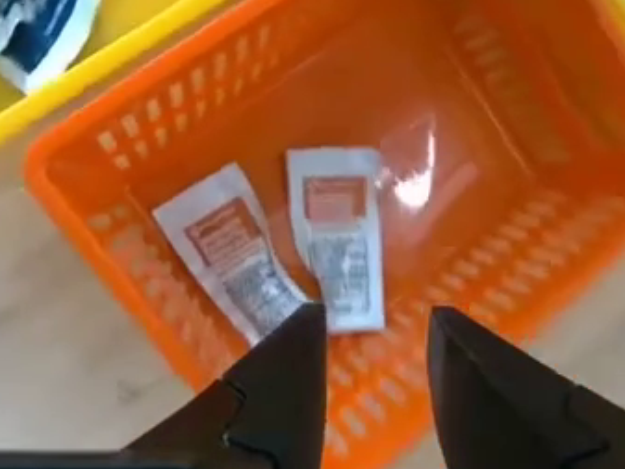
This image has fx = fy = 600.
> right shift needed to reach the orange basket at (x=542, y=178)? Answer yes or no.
yes
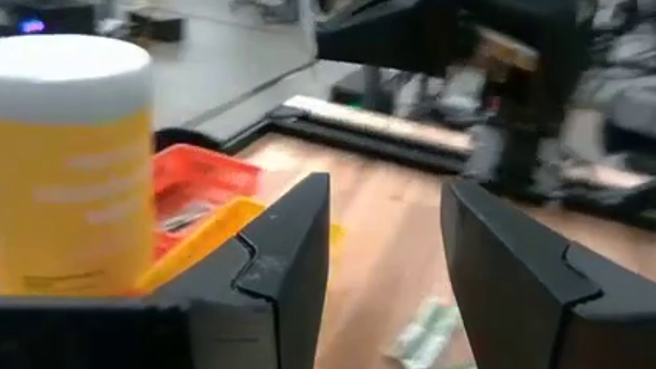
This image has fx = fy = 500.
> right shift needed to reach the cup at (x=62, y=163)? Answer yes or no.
no
